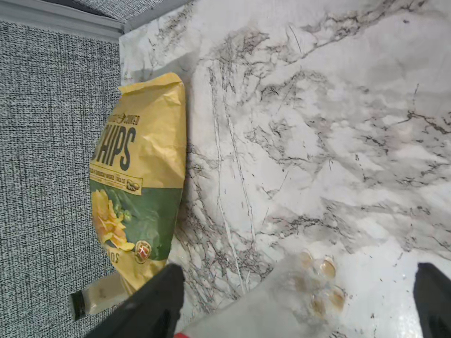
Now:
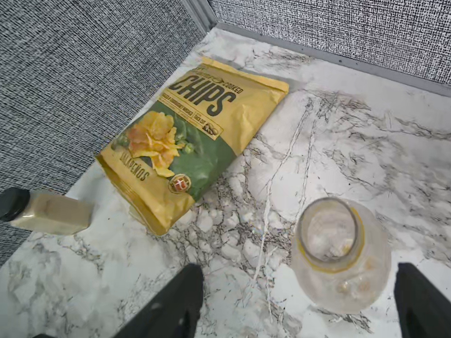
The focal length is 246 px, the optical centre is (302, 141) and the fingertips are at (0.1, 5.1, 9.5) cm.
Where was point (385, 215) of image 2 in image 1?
[335, 200]
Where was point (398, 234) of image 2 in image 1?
[359, 222]
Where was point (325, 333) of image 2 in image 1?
out of view
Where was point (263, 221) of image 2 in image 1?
[230, 246]
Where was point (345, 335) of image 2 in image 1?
out of view
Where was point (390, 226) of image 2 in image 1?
[345, 213]
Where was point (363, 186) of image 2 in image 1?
[298, 167]
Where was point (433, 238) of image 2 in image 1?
[409, 216]
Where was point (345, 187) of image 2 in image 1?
[280, 176]
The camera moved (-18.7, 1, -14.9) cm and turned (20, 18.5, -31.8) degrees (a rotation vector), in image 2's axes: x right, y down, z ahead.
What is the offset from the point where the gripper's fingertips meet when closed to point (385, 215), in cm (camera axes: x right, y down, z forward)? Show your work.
Same point in image 1: (335, 200)
Lens distortion: small
With the camera's turn undone = (335, 200) rotated by (-20, -18.5, 31.8) degrees = (186, 290)
Disparity in x = 186 - 385 = -199 px
Pixels from centre = 186 - 302 = -116 px
Depth = (focal length * move right - pixels from centre * move ahead) / disparity = (246 * (-18.7) - (-116) * (-14.9)) / (-199) = (-4600.2 - 1728.4) / (-199) = -6328.6 / (-199) = 31.8 cm
Right of the camera ≈ 10.8 cm
Down from the camera ≈ 9.0 cm
From the fingertips = (right, down, depth) - fingertips = (10.8, 9.0, 31.8) - (0.1, 5.1, 9.5) = (10.7, 3.9, 22.3) cm
Would the fingertips close on that exact spot? no
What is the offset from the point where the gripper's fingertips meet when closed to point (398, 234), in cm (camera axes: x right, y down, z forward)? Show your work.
Same point in image 1: (359, 222)
Lens distortion: small
With the camera's turn undone = (359, 222) rotated by (-20, -18.5, 31.8) degrees = (195, 332)
Disparity in x = 195 - 398 = -203 px
Pixels from centre = 195 - 302 = -107 px
Depth = (focal length * move right - pixels from centre * move ahead) / disparity = (246 * (-18.7) - (-107) * (-14.9)) / (-203) = (-4600.2 - 1594.3) / (-203) = -6194.5 / (-203) = 30.5 cm
Right of the camera ≈ 12.0 cm
Down from the camera ≈ 10.8 cm
From the fingertips = (right, down, depth) - fingertips = (12.0, 10.8, 30.5) - (0.1, 5.1, 9.5) = (11.9, 5.7, 21.0) cm
Would the fingertips close on that exact spot? no
